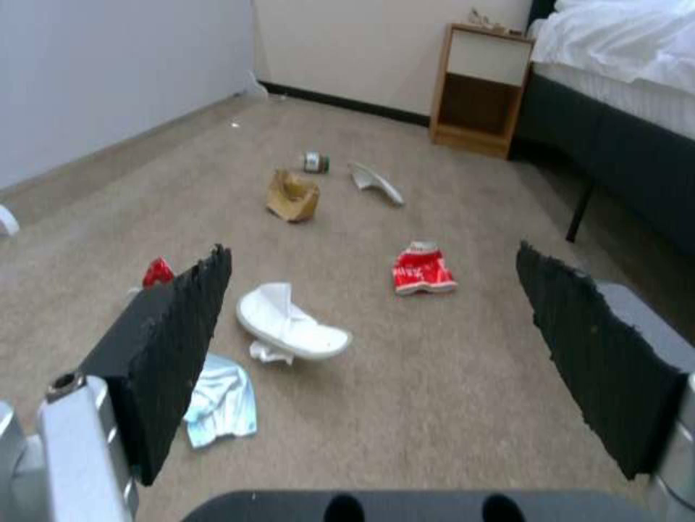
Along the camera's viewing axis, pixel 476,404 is 2 feet out.
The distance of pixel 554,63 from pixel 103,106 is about 5 feet.
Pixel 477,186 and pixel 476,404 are 3 feet apart.
